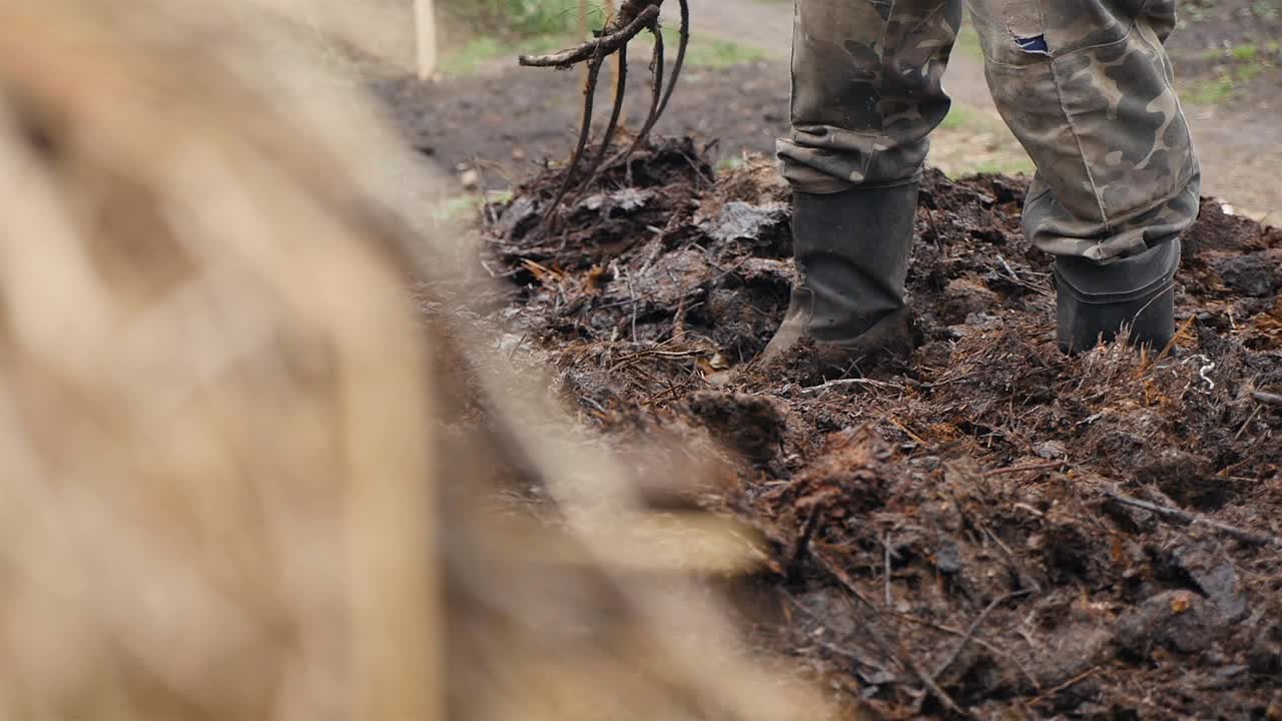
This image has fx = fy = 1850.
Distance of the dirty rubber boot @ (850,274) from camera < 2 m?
No

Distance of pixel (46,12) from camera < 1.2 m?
No

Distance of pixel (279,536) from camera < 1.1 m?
No

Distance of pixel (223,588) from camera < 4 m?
Yes

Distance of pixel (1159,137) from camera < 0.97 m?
No

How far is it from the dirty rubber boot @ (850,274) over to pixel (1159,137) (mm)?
It comes to 433 mm.

